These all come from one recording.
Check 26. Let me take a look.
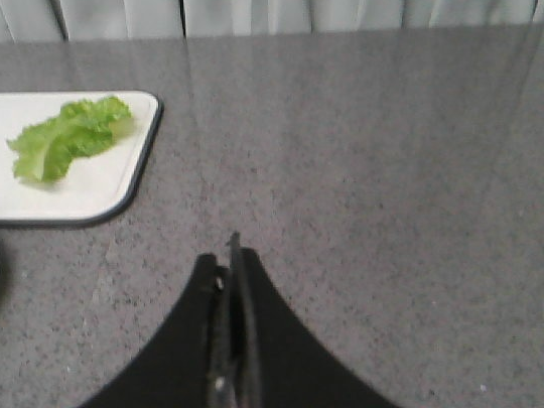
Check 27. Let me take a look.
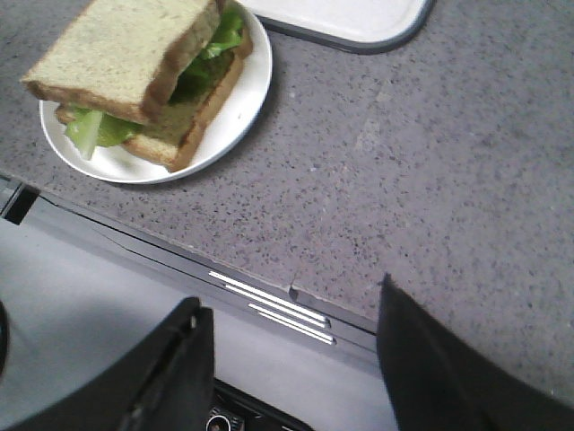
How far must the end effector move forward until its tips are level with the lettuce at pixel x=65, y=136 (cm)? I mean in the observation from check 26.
40.0 cm

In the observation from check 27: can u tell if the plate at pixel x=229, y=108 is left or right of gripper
left

